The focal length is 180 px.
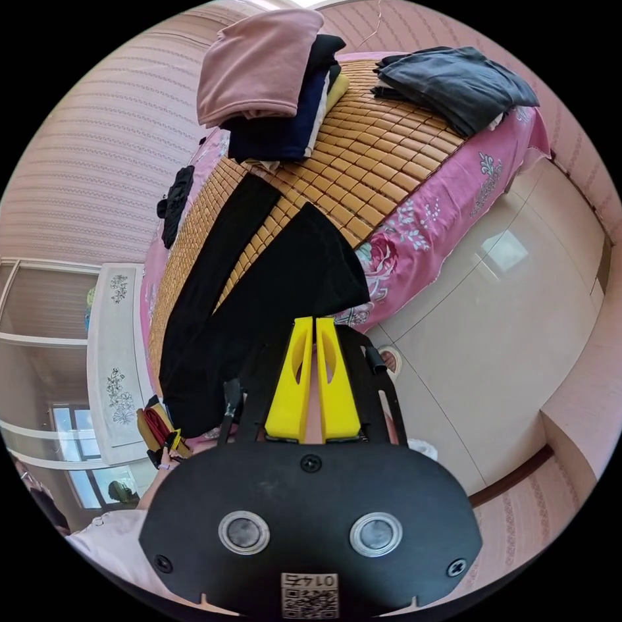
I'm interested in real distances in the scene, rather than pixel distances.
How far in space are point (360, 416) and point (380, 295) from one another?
0.864 feet

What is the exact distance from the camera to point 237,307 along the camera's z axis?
1.357ft

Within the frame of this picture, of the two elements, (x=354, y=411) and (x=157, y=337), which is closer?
(x=354, y=411)

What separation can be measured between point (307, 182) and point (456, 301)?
715 mm

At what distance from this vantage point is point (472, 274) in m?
0.589

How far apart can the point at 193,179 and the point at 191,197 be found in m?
0.262

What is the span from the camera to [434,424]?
627 millimetres

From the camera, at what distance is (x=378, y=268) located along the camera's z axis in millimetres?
277

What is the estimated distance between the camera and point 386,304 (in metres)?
0.335

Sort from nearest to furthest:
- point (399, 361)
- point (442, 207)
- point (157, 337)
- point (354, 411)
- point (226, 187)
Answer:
1. point (354, 411)
2. point (442, 207)
3. point (226, 187)
4. point (399, 361)
5. point (157, 337)

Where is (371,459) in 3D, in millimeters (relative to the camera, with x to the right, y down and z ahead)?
(18, 43, 42)

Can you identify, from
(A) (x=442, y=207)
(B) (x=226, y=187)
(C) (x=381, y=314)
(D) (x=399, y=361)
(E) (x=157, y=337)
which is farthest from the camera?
(E) (x=157, y=337)

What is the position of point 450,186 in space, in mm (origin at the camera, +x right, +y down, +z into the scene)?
(218, -199, 201)

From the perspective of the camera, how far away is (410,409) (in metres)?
0.695

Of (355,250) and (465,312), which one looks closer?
(355,250)

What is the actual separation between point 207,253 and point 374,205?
55.4cm

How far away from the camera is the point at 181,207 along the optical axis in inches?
35.34

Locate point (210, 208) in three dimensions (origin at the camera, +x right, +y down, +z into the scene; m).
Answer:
(-0.410, -0.421, 0.625)

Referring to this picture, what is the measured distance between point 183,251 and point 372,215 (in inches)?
35.44

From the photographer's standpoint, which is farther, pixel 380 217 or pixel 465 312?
pixel 465 312

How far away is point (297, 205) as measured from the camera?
34.5 centimetres

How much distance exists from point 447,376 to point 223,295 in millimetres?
899

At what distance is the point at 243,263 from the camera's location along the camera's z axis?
428 millimetres
